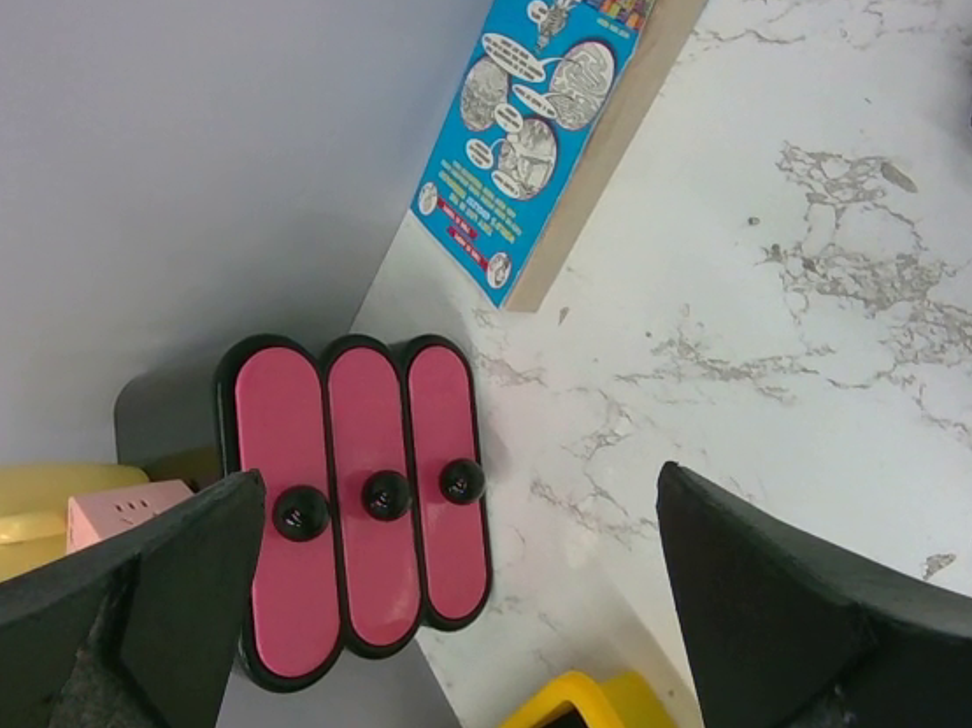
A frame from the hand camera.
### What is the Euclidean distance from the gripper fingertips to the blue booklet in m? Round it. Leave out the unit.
0.32

